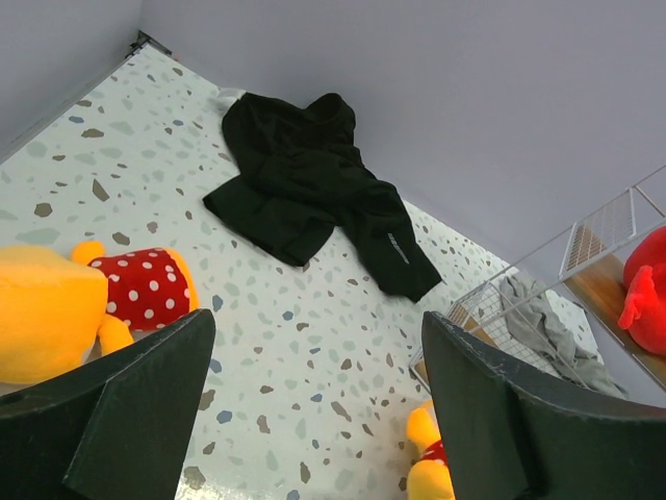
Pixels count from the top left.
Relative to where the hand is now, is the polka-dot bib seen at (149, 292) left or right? left
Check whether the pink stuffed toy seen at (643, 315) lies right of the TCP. yes
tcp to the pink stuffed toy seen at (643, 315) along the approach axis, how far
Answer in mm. 114
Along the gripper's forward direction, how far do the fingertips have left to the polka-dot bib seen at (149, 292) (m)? 0.126
